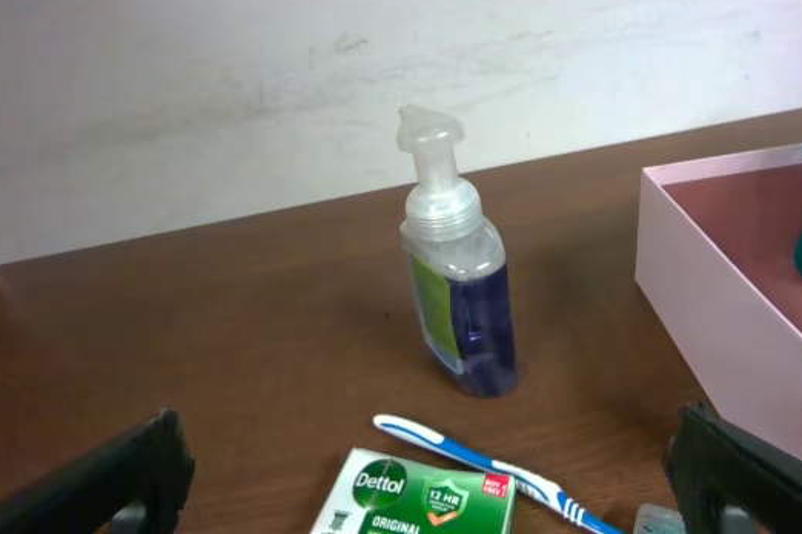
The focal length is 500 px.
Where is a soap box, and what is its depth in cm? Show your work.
Location: (395, 496)
Opposite edges: (331, 491), (515, 491)
Apparent size = 515 - 331 = 184 px
True size: about 8.9 cm
Distance = focal length * true size / apparent size = 500 * 8.9 / 184 = 24.2 cm
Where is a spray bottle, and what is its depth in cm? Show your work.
Location: (454, 244)
Opposite edges: (409, 259), (499, 240)
Apparent size = sqrt((499 - 409)^2 + (259 - 240)^2) = 92 px
True size: about 5.0 cm
Distance = focal length * true size / apparent size = 500 * 5.0 / 92 = 27.2 cm
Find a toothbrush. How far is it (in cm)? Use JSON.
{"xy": [546, 493], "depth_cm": 24.4}
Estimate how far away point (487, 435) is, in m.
0.29
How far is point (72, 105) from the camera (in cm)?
54.9
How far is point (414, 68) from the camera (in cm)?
55.8
